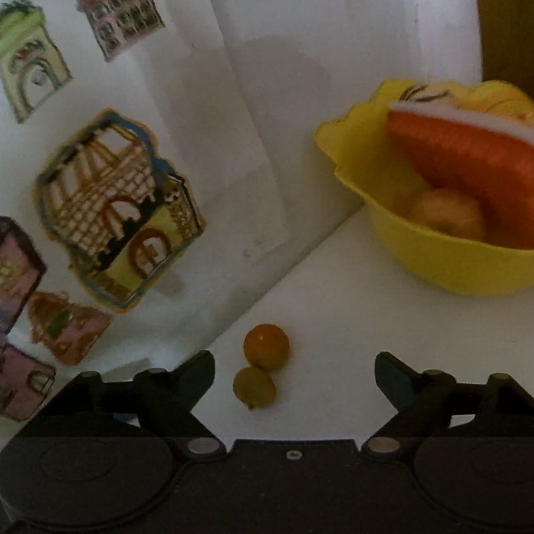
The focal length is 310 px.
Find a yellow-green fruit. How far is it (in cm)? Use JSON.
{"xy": [255, 387], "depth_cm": 19.1}
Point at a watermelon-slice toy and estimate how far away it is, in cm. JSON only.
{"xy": [487, 173], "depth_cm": 13.3}
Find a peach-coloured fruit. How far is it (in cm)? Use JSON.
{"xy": [447, 209], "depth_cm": 17.2}
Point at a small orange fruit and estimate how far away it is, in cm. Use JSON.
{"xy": [266, 346], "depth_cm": 20.4}
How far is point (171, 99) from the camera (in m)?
0.132
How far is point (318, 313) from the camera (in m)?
0.232
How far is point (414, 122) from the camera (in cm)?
18.5
